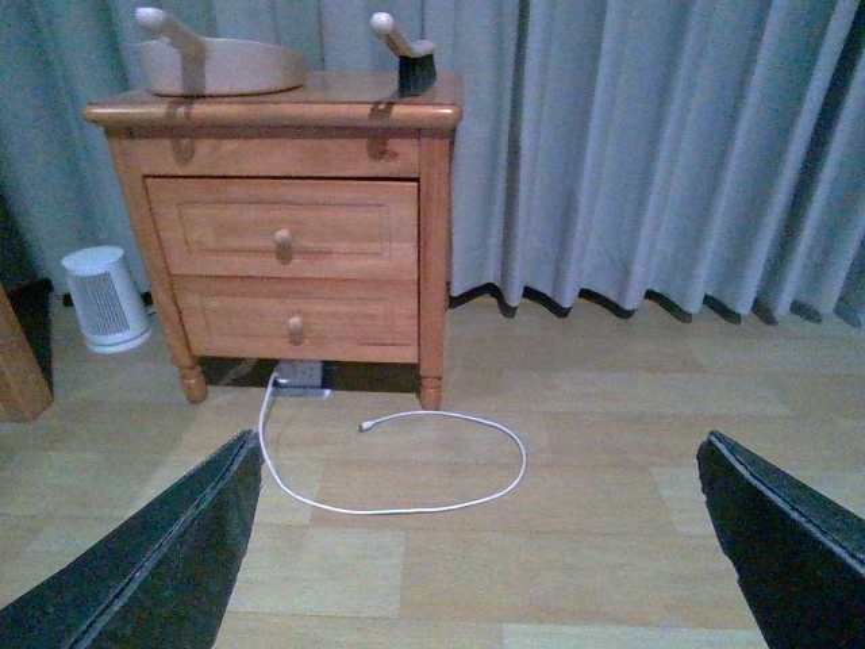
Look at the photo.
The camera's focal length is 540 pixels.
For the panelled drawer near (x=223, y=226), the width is fourteen centimetres.
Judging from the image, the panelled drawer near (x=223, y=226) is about thirty-eight centimetres long.
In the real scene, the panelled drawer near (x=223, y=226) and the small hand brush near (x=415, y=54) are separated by thirty-eight centimetres, point to point.
